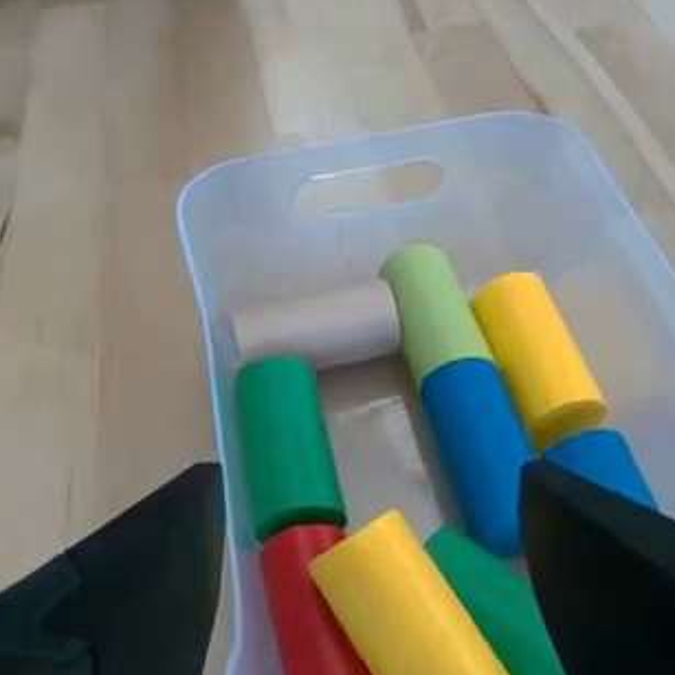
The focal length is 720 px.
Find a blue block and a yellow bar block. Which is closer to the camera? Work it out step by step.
Blue block: at (478, 429), depth ≈ 23.3 cm
Yellow bar block: at (423, 649), depth ≈ 17.7 cm
Compare the depths: 17.7 < 23.3
Answer: yellow bar block
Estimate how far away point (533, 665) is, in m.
0.191
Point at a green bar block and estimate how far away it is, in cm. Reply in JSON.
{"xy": [491, 588], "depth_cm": 20.1}
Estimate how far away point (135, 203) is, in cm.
36.9
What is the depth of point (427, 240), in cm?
28.1
